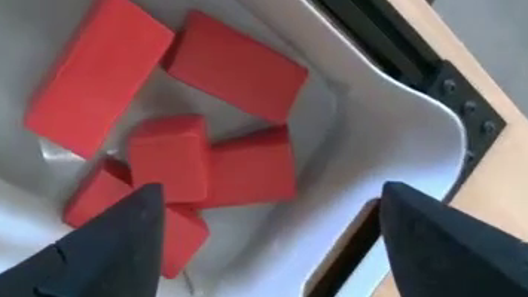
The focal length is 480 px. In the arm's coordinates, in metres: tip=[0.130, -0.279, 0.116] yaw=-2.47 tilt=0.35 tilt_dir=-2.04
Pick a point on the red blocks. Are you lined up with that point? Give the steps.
Red blocks: pixel (171, 141)
Spot straight below the gripper: (167, 101)
Offset right in the picture ≈ -0.004 m
Offset up in the picture ≈ -0.013 m
Picture right, in the arm's axes = (cos(yaw), sin(yaw)) = (cos(-2.47), sin(-2.47)) = (-0.783, -0.622)
Picture up, in the arm's axes = (-sin(yaw), cos(yaw)) = (0.622, -0.783)
Move = offset right × picture right + offset up × picture up = -0.004 × (-0.783, -0.622) + (-0.013) × (0.622, -0.783) = (-0.005, 0.013) m
Target = tip + move = (0.130, -0.279) + (-0.005, 0.013) = (0.125, -0.266) m
Length of the move = √((-0.005)² + 0.013²) = 0.014 m
Lined up (within 0.02 m)? 0.014 < 0.02, so yes
